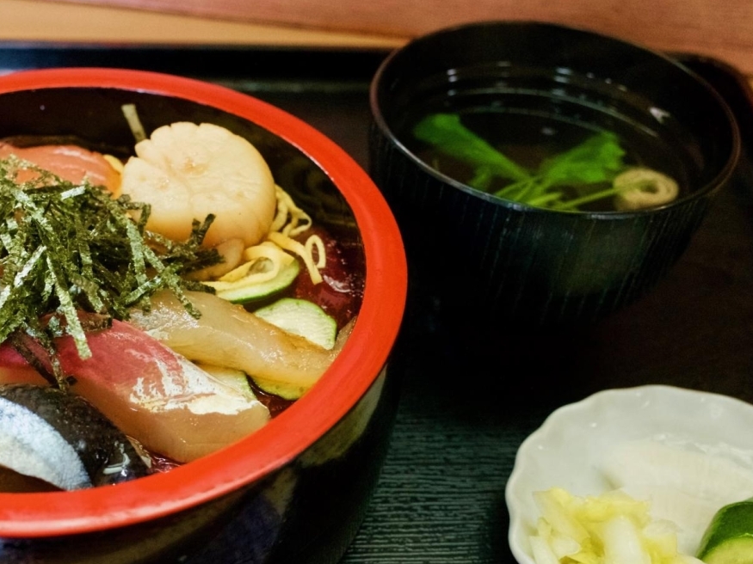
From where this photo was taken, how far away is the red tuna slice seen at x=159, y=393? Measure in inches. About 11 in.
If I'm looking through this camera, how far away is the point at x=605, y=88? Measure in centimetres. Approximately 41 cm.
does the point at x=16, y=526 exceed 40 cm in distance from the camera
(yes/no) No.
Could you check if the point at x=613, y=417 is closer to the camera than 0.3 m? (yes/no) No.
